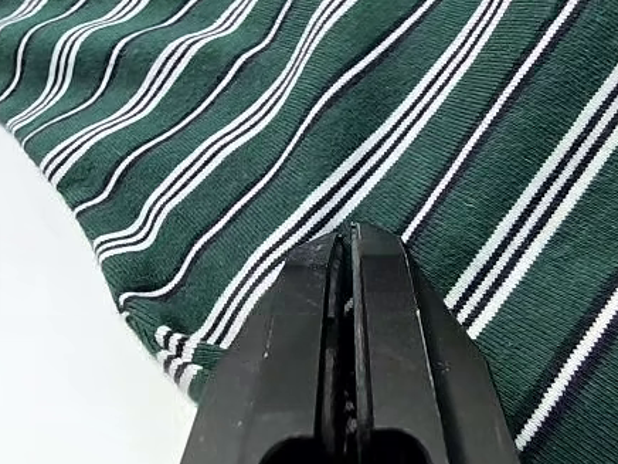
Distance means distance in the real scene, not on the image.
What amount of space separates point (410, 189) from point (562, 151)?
0.107 feet

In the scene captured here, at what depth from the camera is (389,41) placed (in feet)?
0.385

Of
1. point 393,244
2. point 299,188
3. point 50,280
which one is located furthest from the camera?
point 50,280

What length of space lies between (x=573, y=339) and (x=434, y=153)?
4.9 cm

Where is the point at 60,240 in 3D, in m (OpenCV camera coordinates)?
(-0.094, 0.003, 0.163)

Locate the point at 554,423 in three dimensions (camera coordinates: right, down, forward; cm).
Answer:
(4.4, 3.4, 7.7)

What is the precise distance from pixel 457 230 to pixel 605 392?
40 millimetres

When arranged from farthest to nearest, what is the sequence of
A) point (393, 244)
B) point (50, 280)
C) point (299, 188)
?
1. point (50, 280)
2. point (299, 188)
3. point (393, 244)

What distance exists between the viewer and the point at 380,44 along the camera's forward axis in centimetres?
11.8

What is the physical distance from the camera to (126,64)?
16.2 centimetres

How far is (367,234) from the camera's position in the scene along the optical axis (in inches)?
3.42

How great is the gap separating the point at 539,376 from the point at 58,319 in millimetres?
142

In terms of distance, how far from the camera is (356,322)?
0.213 feet

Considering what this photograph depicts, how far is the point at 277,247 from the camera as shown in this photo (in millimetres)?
112

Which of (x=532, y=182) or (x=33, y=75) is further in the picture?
(x=33, y=75)

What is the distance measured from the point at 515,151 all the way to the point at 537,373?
0.153 ft

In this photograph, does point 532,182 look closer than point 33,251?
Yes

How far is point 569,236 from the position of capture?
0.284ft

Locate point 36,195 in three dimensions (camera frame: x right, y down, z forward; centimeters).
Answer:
(-11.2, -1.5, 17.9)

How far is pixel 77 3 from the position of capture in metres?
0.187

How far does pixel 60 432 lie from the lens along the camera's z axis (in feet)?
0.409

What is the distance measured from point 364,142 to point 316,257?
4.2 centimetres
